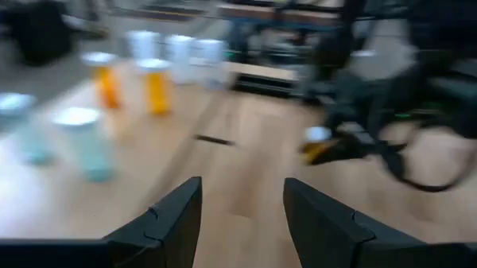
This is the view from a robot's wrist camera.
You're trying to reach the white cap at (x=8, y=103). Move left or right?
left
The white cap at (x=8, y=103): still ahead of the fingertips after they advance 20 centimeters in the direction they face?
no
